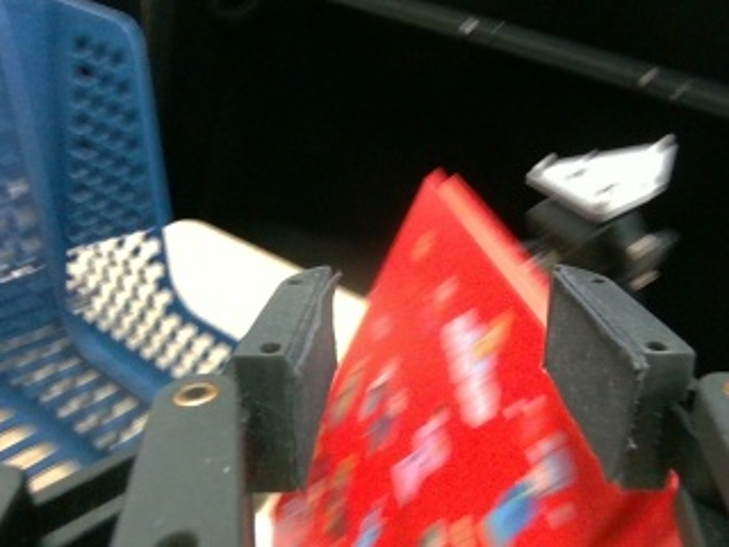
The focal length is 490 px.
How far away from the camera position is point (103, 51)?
14.18 inches

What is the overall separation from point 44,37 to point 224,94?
1210 millimetres

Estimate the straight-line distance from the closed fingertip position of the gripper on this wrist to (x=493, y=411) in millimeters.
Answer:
61

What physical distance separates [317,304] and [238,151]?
5.069 ft

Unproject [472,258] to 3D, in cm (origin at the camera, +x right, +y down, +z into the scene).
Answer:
(4.3, -0.6, 19.3)

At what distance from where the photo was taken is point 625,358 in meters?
0.071

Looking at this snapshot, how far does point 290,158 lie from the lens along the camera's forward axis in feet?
4.811

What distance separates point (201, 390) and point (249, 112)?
1529mm

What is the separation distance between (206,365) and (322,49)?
44.85 inches

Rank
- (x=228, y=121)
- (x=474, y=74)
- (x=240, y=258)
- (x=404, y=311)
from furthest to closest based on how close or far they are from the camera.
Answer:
1. (x=228, y=121)
2. (x=474, y=74)
3. (x=240, y=258)
4. (x=404, y=311)

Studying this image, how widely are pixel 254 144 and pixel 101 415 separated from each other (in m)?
1.279

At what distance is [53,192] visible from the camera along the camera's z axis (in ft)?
1.372

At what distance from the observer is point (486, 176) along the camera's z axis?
118.9cm

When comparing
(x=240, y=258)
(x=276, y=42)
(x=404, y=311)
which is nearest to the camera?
(x=404, y=311)

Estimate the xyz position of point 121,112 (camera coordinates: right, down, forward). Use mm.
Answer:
(-175, -116, 365)

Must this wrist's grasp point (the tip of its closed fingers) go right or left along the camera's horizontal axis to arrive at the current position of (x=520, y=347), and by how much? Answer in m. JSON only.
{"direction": "right", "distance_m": 0.032}

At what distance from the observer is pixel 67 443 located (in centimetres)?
35.1

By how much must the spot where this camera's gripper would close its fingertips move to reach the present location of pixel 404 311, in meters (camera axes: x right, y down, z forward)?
(0.002, 0.011, 0.122)

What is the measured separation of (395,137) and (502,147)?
0.288 m

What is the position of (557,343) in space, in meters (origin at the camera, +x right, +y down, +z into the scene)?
(0.039, 0.014, 0.097)

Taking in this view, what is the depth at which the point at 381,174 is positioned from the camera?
134.4 centimetres

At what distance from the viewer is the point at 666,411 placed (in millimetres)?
69

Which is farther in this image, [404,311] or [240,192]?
[240,192]

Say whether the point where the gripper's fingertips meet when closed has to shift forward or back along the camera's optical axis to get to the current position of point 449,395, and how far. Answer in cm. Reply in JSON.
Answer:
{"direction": "forward", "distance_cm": 6.6}

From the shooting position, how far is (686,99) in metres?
0.924

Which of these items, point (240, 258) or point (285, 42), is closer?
point (240, 258)

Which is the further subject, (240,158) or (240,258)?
(240,158)
